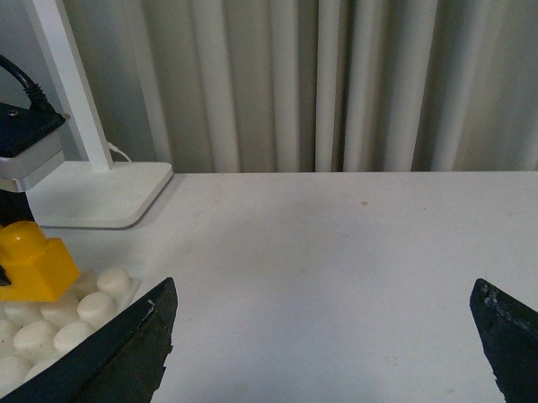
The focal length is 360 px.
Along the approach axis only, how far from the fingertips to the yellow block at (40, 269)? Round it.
It's 10 cm.

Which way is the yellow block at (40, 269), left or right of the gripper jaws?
Left, that's it.

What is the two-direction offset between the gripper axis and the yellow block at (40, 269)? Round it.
Go 17 cm left and 8 cm down.

